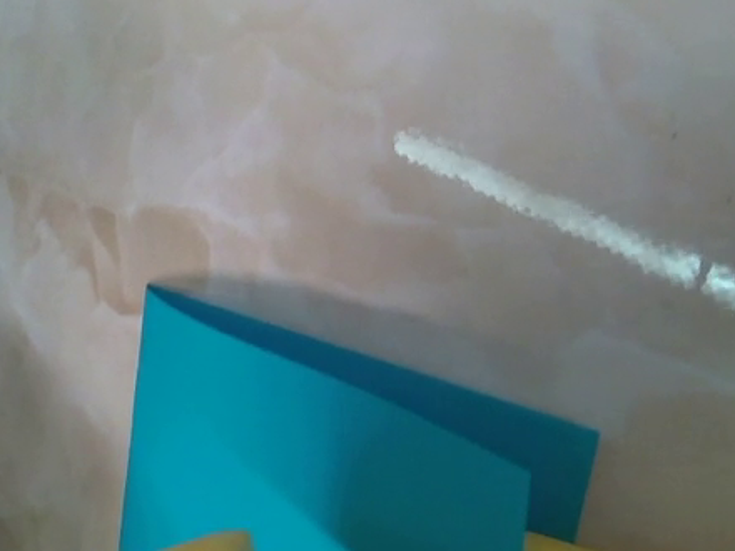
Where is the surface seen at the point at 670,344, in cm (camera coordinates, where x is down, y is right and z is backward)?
(0.9, 3.9, -8.3)

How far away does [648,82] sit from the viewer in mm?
83

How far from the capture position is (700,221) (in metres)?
0.08

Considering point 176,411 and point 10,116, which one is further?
point 10,116

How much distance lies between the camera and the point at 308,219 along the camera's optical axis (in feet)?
0.37

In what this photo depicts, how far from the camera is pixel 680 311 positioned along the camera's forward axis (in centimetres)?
8.2

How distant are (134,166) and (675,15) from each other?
0.10 metres

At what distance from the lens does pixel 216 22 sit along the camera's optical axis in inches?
4.86

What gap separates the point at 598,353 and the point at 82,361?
0.12 m

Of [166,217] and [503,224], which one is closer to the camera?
[503,224]

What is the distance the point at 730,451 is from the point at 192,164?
103 mm

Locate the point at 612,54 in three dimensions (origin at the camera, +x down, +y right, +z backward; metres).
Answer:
(-0.028, 0.031, -0.086)

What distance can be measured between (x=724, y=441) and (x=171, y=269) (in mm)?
102

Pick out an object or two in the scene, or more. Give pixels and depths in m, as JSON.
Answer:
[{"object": "paper", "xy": [306, 441], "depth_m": 0.111}]

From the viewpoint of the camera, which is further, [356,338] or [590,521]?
[356,338]

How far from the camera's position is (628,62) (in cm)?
8.4

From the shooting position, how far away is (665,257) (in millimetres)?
83

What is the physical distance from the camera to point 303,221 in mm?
114
